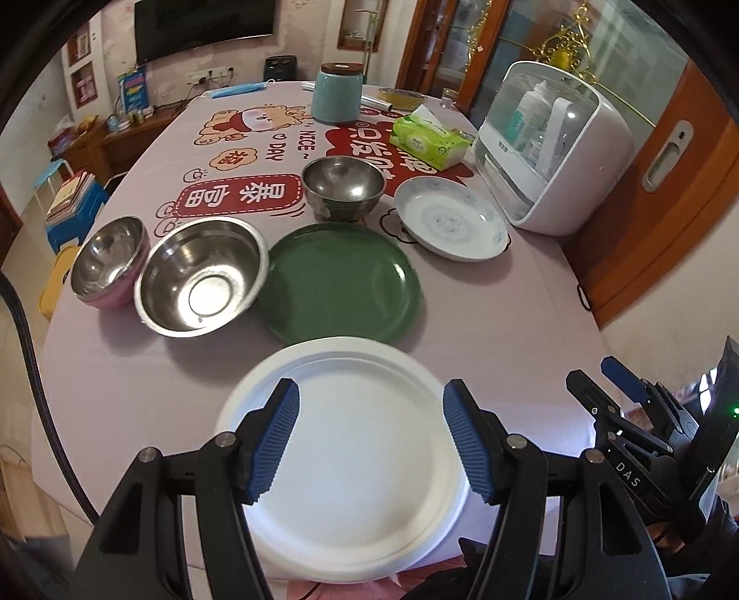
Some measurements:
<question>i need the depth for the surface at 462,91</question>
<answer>About 71 cm</answer>
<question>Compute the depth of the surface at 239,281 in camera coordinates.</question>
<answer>About 30 cm</answer>
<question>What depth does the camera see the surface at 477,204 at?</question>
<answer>About 42 cm</answer>
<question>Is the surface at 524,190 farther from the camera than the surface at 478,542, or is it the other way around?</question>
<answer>The surface at 524,190</answer>
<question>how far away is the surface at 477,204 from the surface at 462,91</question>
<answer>About 67 cm</answer>
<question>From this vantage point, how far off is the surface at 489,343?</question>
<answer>About 32 cm</answer>
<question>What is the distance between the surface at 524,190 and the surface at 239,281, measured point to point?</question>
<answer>About 44 cm</answer>
